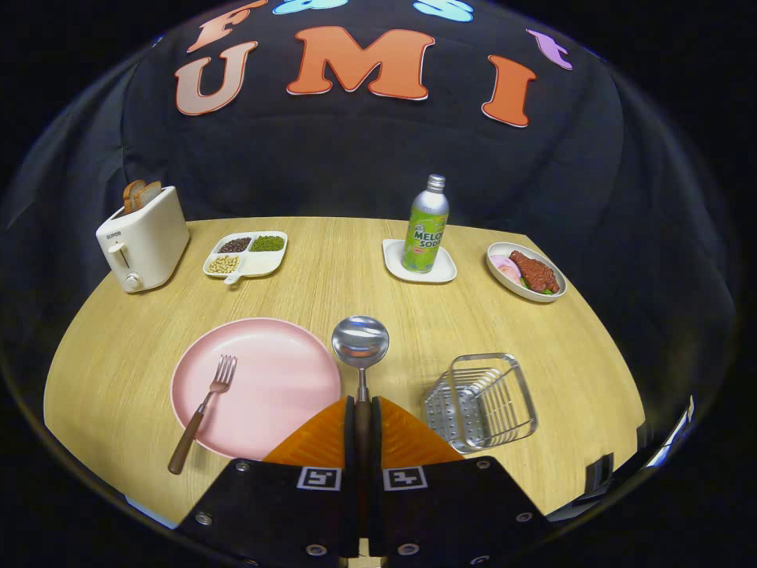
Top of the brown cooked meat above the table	4 cm.
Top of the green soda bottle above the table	18 cm.
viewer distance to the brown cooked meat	43 cm.
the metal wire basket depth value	26 cm.
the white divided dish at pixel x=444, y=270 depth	46 cm.
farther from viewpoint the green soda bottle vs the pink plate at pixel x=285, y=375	The green soda bottle.
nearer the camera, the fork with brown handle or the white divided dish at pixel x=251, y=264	The fork with brown handle.
